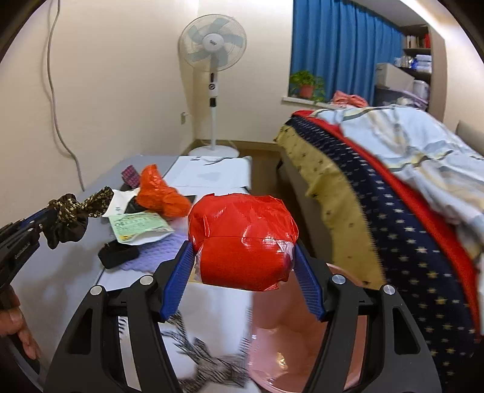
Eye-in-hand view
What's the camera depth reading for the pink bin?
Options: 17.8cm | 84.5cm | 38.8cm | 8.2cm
38.8cm
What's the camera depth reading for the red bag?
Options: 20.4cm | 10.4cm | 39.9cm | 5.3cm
10.4cm
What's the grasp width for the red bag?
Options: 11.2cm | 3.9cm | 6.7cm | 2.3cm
6.7cm
